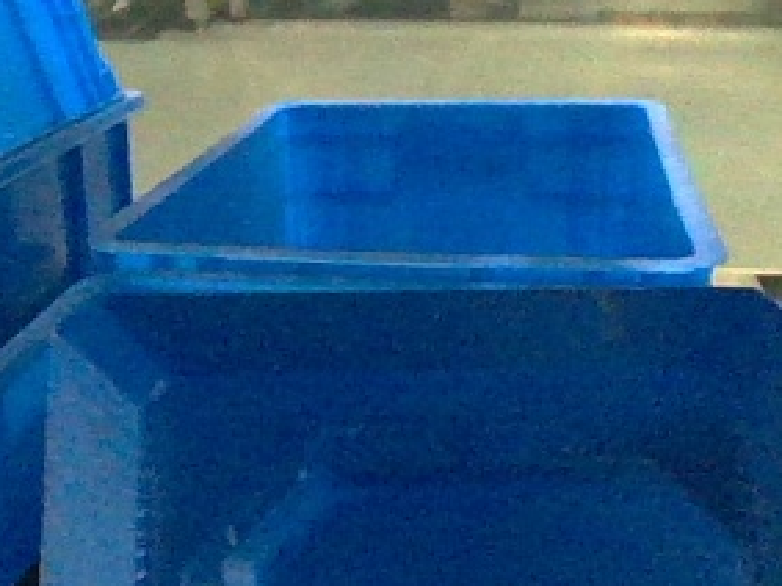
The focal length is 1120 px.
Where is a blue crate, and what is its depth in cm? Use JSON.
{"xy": [368, 192], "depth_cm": 95.9}
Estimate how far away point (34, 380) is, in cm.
46.3
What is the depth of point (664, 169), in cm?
69.8
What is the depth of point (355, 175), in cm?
95.8
